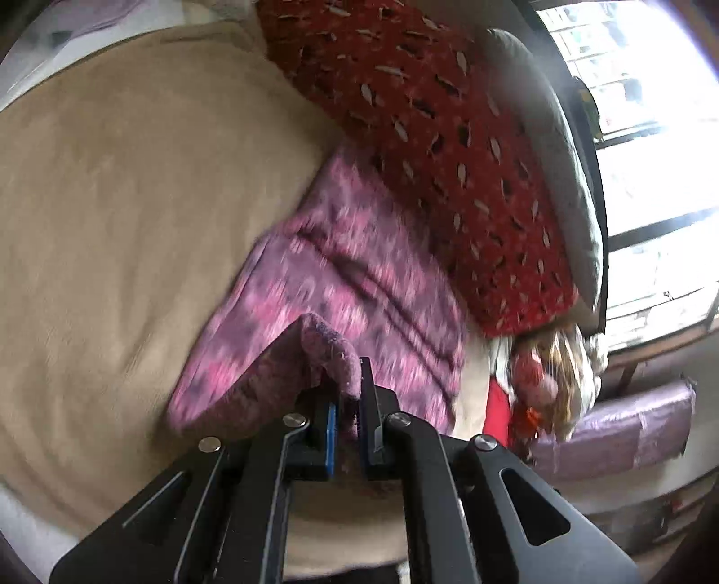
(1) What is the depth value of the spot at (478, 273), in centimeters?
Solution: Looks like 60.0 centimeters.
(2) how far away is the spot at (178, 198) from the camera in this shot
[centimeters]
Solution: It's about 17.8 centimeters away.
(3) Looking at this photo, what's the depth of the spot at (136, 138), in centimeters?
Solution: About 15.0 centimeters from the camera.
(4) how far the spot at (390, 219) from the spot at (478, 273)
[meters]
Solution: My estimate is 0.335 meters.
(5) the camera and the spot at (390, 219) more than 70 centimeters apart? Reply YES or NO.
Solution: NO
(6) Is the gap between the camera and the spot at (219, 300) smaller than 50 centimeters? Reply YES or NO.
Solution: YES
